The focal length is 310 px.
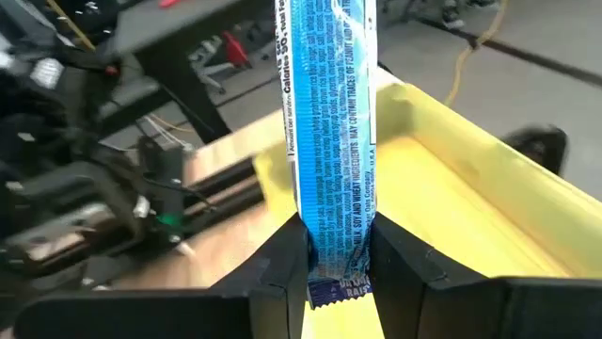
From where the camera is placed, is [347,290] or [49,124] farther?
[49,124]

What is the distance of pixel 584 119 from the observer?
4.098ft

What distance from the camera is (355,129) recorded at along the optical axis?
89 millimetres

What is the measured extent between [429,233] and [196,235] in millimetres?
261

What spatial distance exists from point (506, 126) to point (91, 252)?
1549 millimetres

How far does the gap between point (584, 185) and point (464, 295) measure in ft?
4.546

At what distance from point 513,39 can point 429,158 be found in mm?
2029

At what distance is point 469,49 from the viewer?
1903mm

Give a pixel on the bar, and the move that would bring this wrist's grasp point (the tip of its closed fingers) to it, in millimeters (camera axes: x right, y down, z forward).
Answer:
(328, 122), offset (-4, -32, -20)

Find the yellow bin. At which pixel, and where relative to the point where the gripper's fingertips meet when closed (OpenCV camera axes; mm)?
[462,197], offset (132, 6, 172)

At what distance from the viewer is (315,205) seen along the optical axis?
94mm

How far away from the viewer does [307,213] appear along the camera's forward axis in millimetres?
94

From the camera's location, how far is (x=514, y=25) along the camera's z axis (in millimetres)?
1927

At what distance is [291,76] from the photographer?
0.087 m

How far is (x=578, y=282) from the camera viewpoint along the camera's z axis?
36mm

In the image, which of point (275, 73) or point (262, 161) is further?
point (275, 73)

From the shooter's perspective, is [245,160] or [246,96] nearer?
[245,160]

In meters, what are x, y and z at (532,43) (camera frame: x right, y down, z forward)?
(1.286, -0.724, 1.727)

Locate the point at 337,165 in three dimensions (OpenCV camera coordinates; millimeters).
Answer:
(9, -2, 91)
